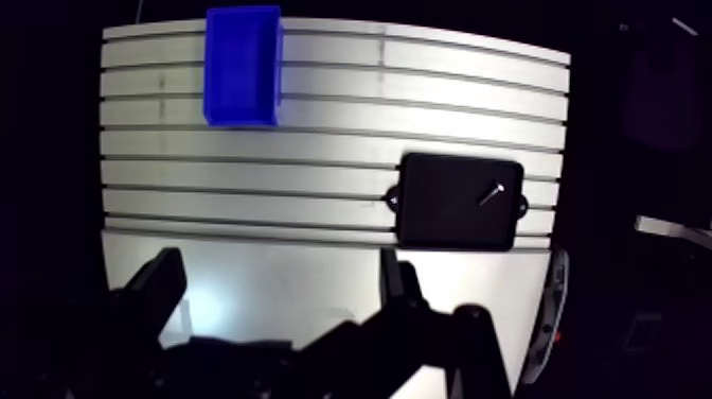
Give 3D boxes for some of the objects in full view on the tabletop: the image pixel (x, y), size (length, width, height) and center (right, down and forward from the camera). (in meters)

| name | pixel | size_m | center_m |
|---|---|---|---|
| blue plastic bin | [243, 58] | [0.178, 0.112, 0.075] | [-0.159, -0.195, 0.548] |

